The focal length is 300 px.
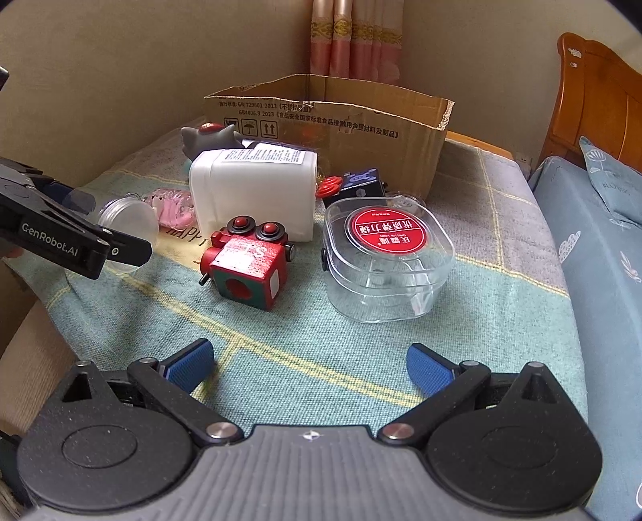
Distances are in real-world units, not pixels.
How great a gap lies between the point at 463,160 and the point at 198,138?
0.34 metres

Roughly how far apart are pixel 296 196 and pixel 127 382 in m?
0.14

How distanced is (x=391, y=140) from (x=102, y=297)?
0.26 metres

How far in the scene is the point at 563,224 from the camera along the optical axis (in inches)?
25.97

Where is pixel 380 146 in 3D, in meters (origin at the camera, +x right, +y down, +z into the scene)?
(0.061, -0.112, 0.239)

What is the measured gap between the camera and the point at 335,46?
24.68 inches

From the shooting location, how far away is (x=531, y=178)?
98.0 centimetres

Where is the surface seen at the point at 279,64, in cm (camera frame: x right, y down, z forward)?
(-8.1, -55.1, 64.0)

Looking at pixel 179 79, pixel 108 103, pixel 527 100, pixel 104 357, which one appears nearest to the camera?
pixel 104 357

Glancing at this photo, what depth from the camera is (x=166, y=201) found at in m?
0.22

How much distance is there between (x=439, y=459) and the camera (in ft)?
0.15

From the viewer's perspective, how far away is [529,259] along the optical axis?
215mm

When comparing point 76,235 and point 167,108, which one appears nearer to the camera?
point 76,235

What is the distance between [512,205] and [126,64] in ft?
1.84

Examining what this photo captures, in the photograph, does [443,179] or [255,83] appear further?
[255,83]

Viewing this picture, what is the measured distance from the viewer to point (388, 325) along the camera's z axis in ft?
0.55

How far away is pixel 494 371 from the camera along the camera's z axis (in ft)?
0.47

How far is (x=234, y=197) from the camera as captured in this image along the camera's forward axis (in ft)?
0.61

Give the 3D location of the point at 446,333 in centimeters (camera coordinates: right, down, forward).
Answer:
(8.1, 3.5, 16.4)

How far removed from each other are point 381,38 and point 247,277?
108.6 cm

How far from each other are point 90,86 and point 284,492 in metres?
0.48

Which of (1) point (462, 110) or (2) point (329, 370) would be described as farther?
(1) point (462, 110)

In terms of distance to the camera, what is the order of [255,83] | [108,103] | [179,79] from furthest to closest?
[255,83] → [179,79] → [108,103]
